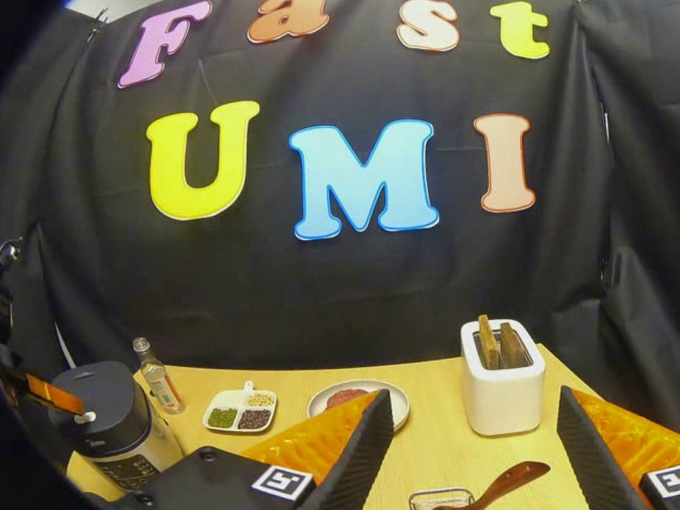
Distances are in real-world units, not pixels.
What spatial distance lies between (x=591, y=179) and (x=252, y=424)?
1.17 meters

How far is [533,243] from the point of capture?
0.87 meters

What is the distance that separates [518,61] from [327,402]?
1200 millimetres

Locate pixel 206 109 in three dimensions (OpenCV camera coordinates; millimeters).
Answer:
(-401, -418, 798)

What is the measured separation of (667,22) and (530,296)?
3.664 feet

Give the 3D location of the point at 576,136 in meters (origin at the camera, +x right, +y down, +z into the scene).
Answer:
(0.700, -0.438, 0.817)

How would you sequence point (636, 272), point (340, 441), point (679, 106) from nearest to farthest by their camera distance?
point (340, 441) < point (679, 106) < point (636, 272)

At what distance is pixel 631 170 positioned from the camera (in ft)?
2.33

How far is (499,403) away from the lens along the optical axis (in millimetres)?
438

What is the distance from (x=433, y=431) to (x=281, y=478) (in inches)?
21.78

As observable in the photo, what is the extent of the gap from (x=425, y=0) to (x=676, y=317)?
1.34 m

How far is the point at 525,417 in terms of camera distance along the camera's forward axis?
1.424 feet

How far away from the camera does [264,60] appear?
78.8cm

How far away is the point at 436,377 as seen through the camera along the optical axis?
2.284 feet

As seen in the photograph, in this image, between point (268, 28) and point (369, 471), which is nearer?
point (369, 471)

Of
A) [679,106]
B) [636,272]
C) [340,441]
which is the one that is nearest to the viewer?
[340,441]

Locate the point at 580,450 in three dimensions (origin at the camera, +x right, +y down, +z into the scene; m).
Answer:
(0.078, 0.085, 0.083)

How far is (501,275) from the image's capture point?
34.42 inches

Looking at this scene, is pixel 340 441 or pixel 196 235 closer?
pixel 340 441

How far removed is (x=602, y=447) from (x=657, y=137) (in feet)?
3.37

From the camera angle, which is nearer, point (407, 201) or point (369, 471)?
point (369, 471)

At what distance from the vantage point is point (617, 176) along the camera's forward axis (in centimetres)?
77.4

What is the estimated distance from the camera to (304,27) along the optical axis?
781 millimetres
